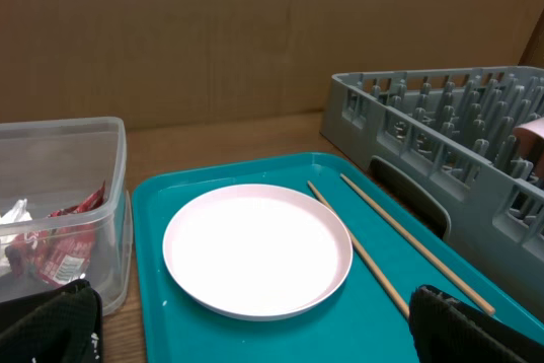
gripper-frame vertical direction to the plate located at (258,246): down
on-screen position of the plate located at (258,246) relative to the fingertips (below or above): above
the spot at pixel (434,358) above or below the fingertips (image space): below
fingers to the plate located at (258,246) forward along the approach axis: 20.8 centimetres
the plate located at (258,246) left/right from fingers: right: 0.5 centimetres
